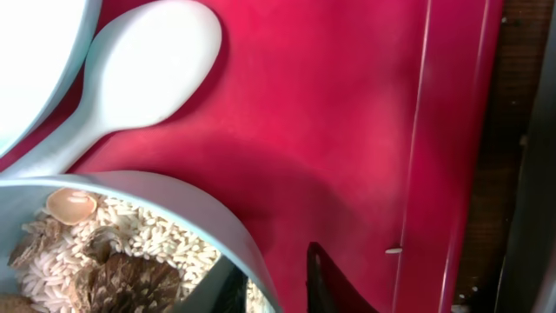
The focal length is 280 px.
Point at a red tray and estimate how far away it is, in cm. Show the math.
Position in the image: (323, 131)
Edge pixels: (85, 156), (475, 156)
Size in pixels = 475 − 85 = 390 px
Physical size ≈ 14.1 cm
Distance = focal length × physical size / size in pixels = 280 × 14.1 / 390 = 10.1 cm
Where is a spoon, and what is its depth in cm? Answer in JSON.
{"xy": [153, 51], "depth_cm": 9.0}
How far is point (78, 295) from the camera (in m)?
0.10
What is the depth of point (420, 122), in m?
0.10
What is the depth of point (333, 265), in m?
0.07
